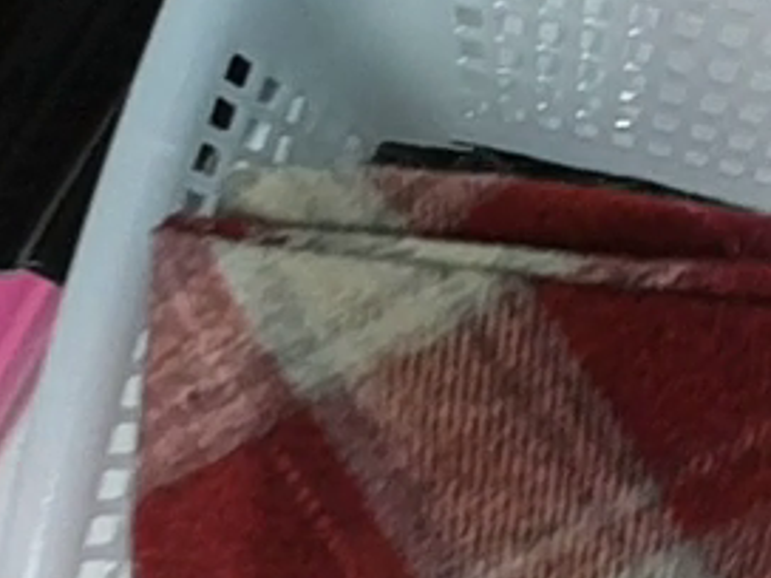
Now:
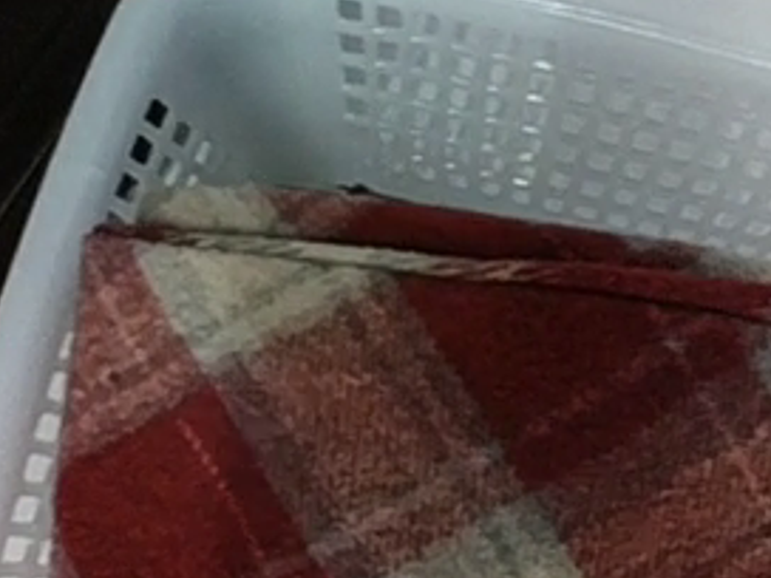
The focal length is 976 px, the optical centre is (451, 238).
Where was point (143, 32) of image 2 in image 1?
out of view
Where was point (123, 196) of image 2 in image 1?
[202, 170]
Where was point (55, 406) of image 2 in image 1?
[131, 417]
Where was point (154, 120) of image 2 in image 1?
[236, 78]
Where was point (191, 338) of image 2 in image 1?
[283, 357]
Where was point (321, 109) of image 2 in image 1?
[430, 54]
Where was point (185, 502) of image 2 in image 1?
[281, 542]
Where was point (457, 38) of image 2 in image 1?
out of view
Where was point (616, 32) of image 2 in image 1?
out of view
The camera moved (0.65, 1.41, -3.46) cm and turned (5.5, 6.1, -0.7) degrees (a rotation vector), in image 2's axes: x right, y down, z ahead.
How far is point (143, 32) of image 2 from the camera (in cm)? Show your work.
Match in image 1: out of view, so can't triangulate
Depth ≈ 22.9 cm
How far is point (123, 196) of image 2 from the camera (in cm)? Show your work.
Match in image 1: (202, 170)
Lens distortion: too large to triangulate
Depth ≈ 23.4 cm
